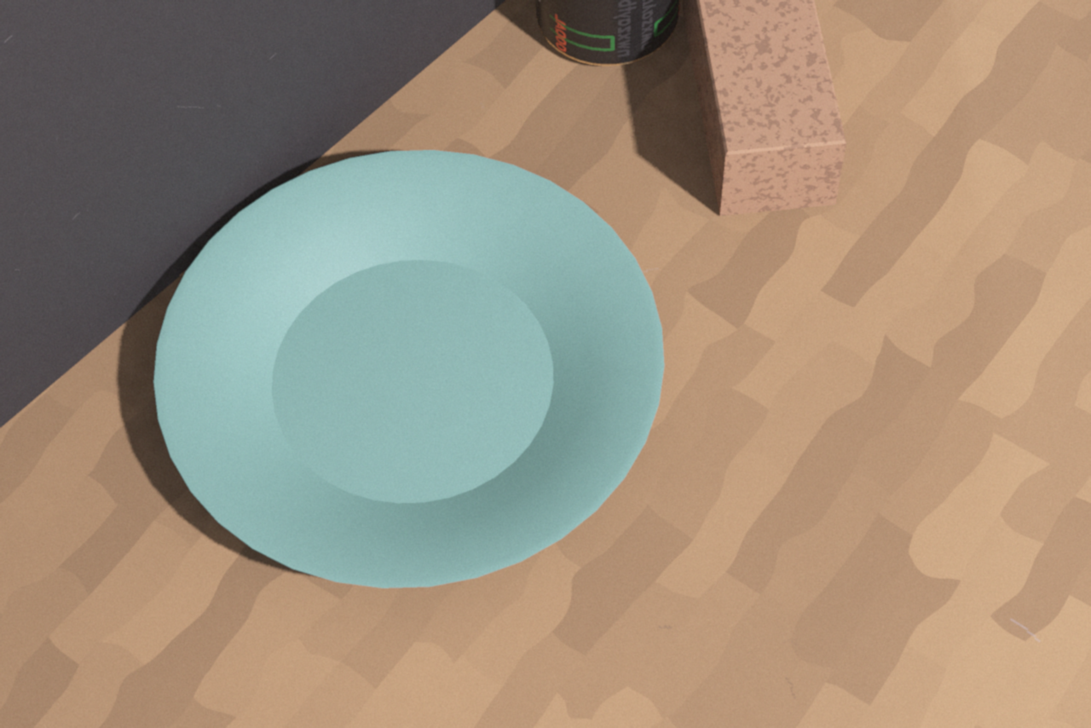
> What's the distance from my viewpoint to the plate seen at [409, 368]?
67.3 centimetres
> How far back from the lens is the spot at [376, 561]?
62.4 centimetres
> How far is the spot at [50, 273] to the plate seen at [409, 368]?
12.0 centimetres
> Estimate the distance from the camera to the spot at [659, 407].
66.8 centimetres
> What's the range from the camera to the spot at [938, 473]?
65.3 centimetres
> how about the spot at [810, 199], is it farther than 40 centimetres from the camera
Yes
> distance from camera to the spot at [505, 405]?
66.5 centimetres
